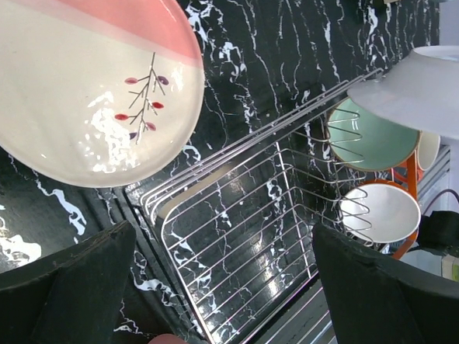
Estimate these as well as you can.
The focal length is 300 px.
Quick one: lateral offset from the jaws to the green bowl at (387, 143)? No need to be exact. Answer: Maybe 0.22 meters to the right.
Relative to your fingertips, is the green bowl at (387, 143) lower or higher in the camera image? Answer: The green bowl at (387, 143) is higher in the camera image.
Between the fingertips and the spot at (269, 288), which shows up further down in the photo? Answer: The spot at (269, 288) is further down in the photo.
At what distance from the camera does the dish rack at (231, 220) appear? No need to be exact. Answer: About 0.42 meters.
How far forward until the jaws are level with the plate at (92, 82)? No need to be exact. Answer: The plate at (92, 82): 0.17 meters.
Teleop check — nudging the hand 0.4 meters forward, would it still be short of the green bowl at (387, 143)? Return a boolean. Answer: False
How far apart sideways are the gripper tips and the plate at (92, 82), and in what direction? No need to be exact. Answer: Close to 0.12 meters to the left.
